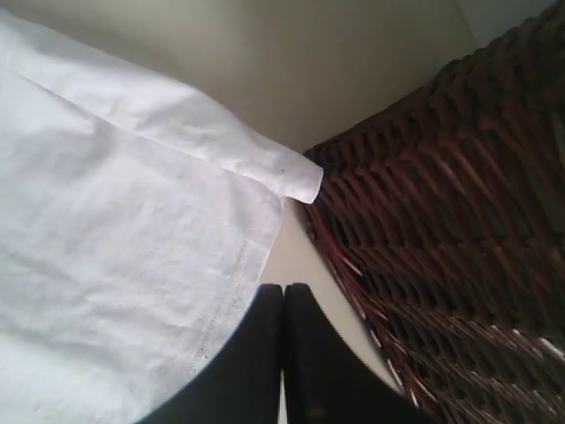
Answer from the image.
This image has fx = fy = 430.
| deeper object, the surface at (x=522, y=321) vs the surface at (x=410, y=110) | the surface at (x=410, y=110) |
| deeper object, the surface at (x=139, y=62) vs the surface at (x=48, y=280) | the surface at (x=139, y=62) |
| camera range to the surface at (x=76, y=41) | 0.268 metres |
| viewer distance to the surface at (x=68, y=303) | 0.245 metres |
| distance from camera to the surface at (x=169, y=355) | 0.269 metres |
